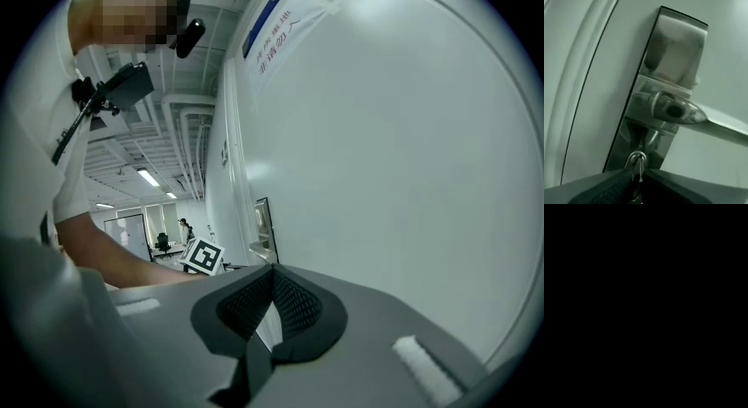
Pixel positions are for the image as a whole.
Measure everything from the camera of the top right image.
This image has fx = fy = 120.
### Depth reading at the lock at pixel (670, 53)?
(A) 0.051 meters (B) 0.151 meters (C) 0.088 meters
B

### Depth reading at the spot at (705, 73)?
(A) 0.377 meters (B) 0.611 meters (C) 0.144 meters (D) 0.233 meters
C

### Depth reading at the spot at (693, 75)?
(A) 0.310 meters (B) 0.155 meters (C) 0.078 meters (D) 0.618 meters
B

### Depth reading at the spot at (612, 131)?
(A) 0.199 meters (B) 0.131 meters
B

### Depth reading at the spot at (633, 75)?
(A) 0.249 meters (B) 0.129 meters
B

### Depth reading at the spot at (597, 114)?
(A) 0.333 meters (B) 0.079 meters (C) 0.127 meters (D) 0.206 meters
C

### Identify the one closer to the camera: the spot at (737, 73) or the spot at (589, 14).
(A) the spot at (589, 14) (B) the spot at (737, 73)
A

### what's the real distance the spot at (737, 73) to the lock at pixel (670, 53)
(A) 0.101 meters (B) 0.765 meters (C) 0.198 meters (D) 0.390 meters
A

